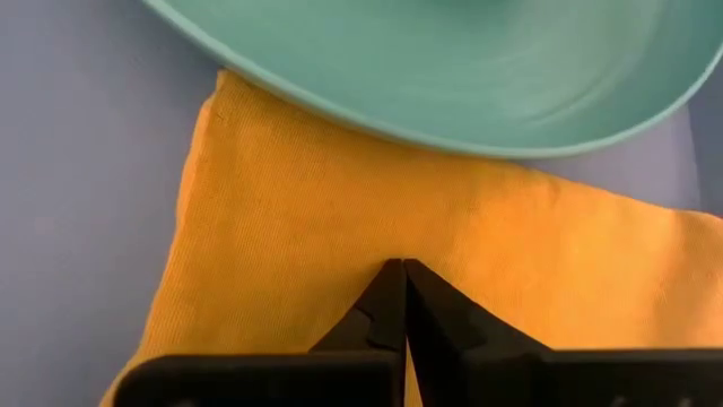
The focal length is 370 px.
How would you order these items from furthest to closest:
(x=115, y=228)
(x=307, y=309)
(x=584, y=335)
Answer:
(x=584, y=335) → (x=307, y=309) → (x=115, y=228)

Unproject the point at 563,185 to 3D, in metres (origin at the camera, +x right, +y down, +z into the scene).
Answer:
(0.065, -0.007, 0.120)

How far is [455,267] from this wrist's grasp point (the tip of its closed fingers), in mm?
18

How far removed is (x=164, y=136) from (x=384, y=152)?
0.056 metres

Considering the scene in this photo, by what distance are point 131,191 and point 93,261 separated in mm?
16

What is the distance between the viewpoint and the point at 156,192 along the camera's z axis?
0.256 ft

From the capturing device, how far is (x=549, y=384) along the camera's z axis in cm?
3.6

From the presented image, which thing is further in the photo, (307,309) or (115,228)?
(307,309)

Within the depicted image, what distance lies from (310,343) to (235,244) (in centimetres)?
3.3

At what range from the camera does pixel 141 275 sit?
0.076 m

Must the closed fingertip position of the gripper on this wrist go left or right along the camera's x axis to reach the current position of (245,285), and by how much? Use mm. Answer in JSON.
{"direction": "left", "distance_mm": 39}

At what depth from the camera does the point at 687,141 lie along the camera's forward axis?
0.421 ft

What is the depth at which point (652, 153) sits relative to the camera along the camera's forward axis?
0.126 meters

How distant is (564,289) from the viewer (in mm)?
119

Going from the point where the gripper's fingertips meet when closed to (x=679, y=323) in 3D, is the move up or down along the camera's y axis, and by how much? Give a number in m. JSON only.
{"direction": "down", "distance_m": 0.021}

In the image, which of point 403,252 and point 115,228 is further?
point 403,252

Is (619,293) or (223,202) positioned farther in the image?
(619,293)

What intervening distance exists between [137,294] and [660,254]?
15.9cm

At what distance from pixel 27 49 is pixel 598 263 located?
163mm

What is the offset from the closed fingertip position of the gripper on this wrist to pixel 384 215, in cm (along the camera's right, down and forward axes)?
(-0.4, -1.7, -0.4)

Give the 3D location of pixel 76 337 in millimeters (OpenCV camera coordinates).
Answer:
(-57, 26, 71)

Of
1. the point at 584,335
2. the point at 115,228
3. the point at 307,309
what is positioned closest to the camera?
the point at 115,228

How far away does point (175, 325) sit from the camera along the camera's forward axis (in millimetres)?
80

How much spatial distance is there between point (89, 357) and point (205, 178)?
0.139 feet

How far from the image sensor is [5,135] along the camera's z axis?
0.071 meters

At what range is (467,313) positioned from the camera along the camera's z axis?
71mm

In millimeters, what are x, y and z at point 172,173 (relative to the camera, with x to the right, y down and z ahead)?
(-42, -7, 80)
